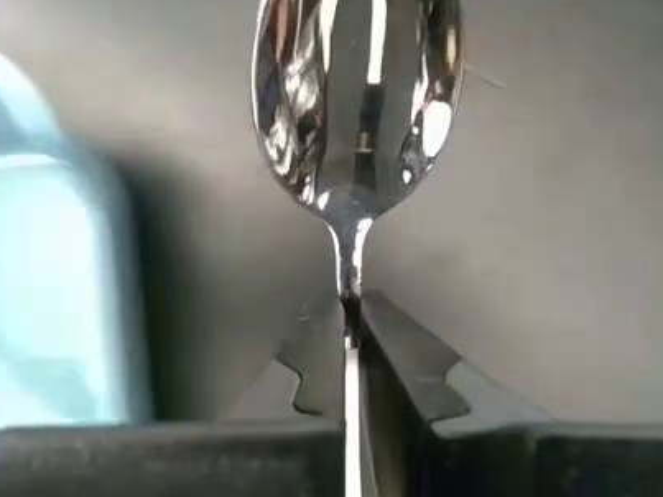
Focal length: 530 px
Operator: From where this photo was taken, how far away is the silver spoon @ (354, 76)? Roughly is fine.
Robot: It's 0.10 metres away.
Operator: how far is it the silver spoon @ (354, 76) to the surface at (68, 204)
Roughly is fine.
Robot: Close to 0.13 metres.
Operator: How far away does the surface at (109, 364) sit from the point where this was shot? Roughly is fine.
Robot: Approximately 0.19 metres.
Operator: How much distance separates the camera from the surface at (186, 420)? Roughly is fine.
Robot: Maybe 0.19 metres.
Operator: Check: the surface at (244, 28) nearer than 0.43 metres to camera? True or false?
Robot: True
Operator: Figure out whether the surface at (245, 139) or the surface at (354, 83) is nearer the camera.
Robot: The closer one is the surface at (354, 83).
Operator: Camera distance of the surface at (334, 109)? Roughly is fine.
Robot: Roughly 0.10 metres.
